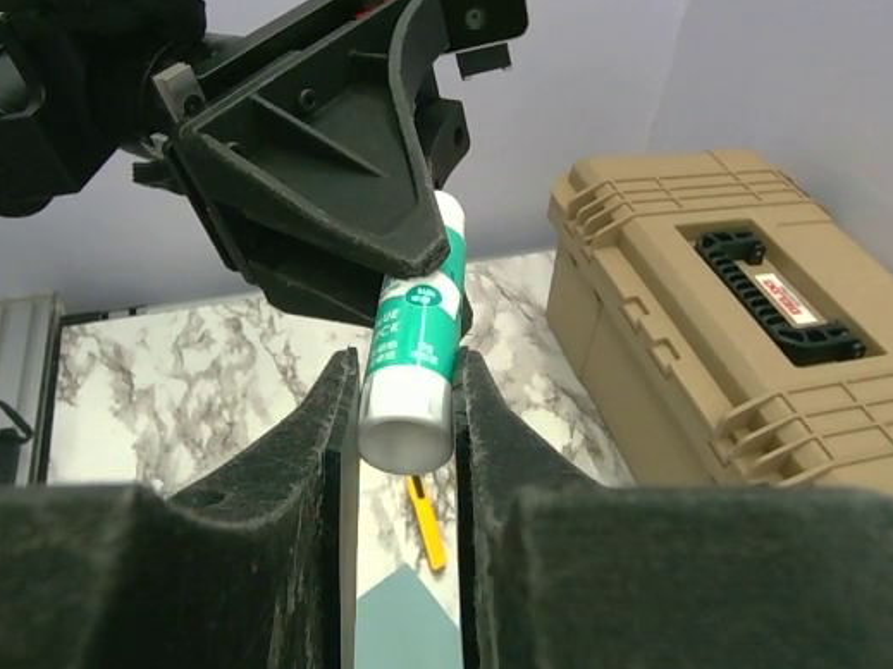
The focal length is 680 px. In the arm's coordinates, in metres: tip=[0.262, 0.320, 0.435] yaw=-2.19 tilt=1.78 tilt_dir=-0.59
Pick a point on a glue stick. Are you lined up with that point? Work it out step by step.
Glue stick: pixel (406, 420)
Spot straight below the gripper: (417, 366)
Gap right in the image ≈ -0.002 m
Gap up in the image ≈ -0.022 m
Image right, in the arm's axes = (cos(yaw), sin(yaw)) = (cos(-2.19), sin(-2.19)) = (-0.580, -0.814)
Image up, in the arm's axes = (-sin(yaw), cos(yaw)) = (0.814, -0.580)
Move = gap right × image right + gap up × image up = -0.002 × (-0.580, -0.814) + (-0.022) × (0.814, -0.580) = (-0.017, 0.014) m
Goal = tip + move = (0.262, 0.320) + (-0.017, 0.014) = (0.245, 0.334) m
Distance to move = √((-0.017)² + 0.014²) = 0.022 m
Lined up (within 0.02 m)? 0.022 ≥ 0.02, so no
